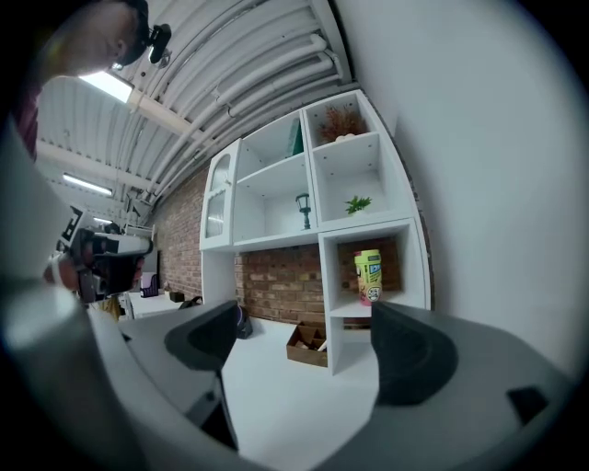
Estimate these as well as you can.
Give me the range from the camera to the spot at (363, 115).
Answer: Around 48.8 centimetres.
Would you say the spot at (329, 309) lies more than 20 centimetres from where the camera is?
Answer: Yes.
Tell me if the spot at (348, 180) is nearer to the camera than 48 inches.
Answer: Yes.
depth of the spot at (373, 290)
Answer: Around 36.9 centimetres.
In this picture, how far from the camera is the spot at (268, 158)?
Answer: Around 90.7 centimetres.
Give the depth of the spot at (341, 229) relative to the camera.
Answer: Around 40.6 centimetres.
